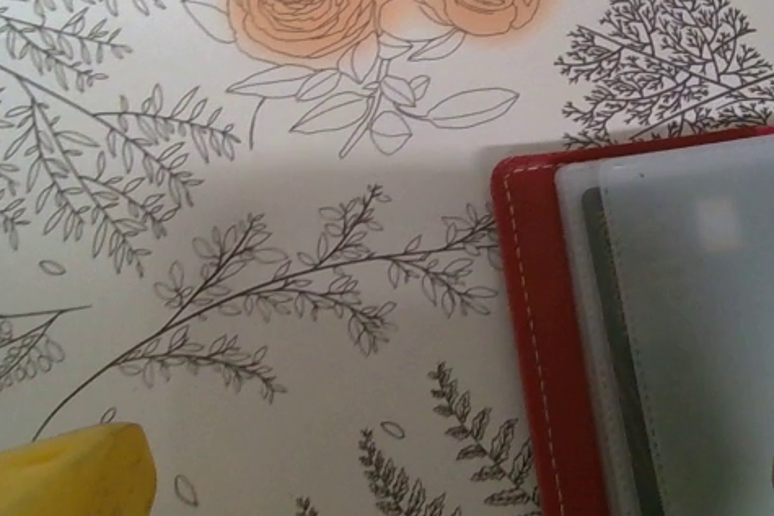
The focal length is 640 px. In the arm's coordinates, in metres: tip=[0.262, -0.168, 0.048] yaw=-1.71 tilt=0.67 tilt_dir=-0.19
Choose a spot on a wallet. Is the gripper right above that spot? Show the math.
Wallet: at (711, 287)
Spot straight below the gripper: (458, 423)
Error right in the image ≈ 0.049 m
Error up in the image ≈ 0.025 m
Image right, in the arm's axes = (cos(yaw), sin(yaw)) = (cos(-1.71), sin(-1.71)) = (-0.139, -0.990)
Image up, in the arm's axes = (-sin(yaw), cos(yaw)) = (0.990, -0.139)
Move = error right · image right + error up · image up = 0.049 · (-0.139, -0.990) + 0.025 · (0.990, -0.139) = (0.018, -0.052) m
Target = tip + move = (0.262, -0.168) + (0.018, -0.052) = (0.280, -0.220) m
Distance to move = √(0.018² + (-0.052)²) = 0.055 m
Lined up (within 0.02 m)? 0.055 ≥ 0.02, so no
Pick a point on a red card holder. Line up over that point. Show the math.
Red card holder: at (543, 316)
Spot straight below the gripper: (458, 423)
Error right in the image ≈ 0.017 m
Error up in the image ≈ 0.021 m
Image right, in the arm's axes = (cos(yaw), sin(yaw)) = (cos(-1.71), sin(-1.71)) = (-0.139, -0.990)
Image up, in the arm's axes = (-sin(yaw), cos(yaw)) = (0.990, -0.139)
Move = error right · image right + error up · image up = 0.017 · (-0.139, -0.990) + 0.021 · (0.990, -0.139) = (0.018, -0.020) m
Target = tip + move = (0.262, -0.168) + (0.018, -0.020) = (0.280, -0.188) m
Distance to move = √(0.018² + (-0.020)²) = 0.027 m
Lined up to begin with (within 0.02 m)? 0.027 ≥ 0.02, so no
